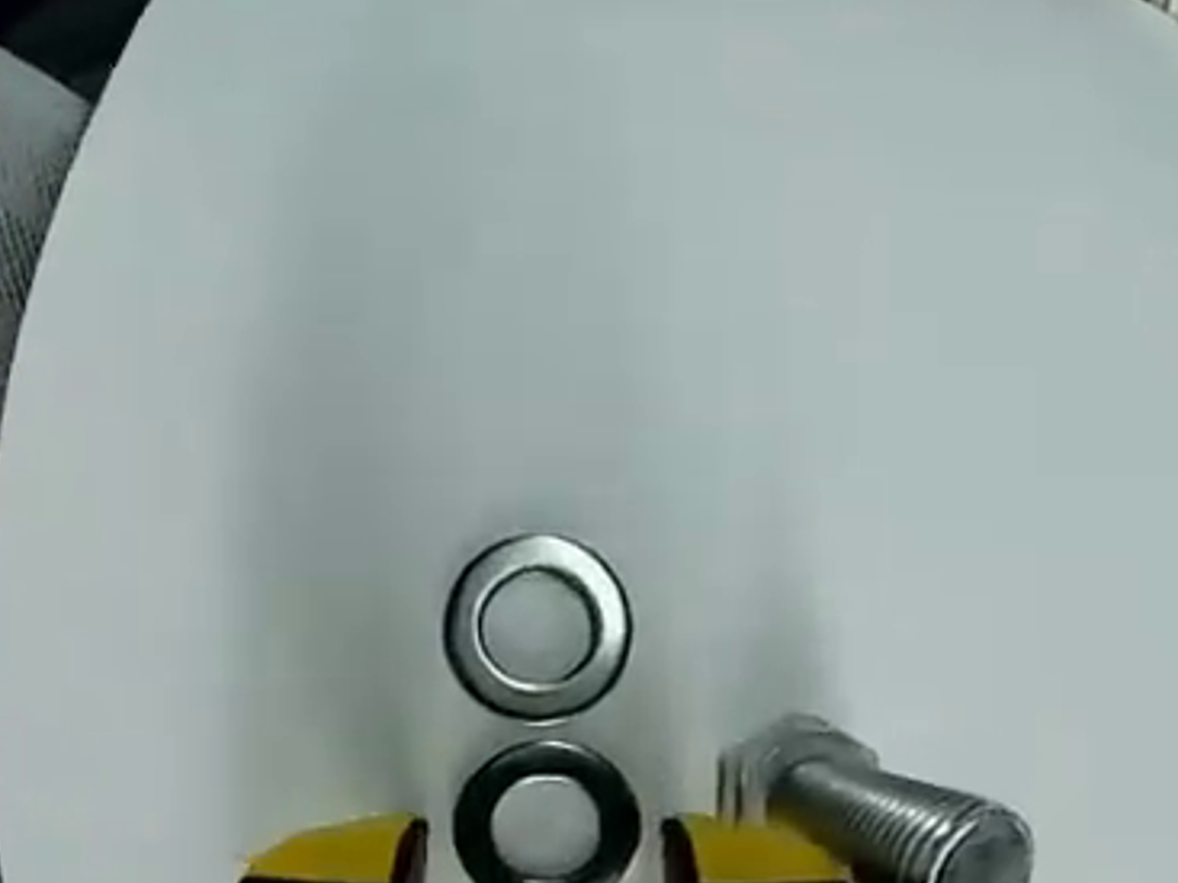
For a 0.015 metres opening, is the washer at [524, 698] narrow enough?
nope
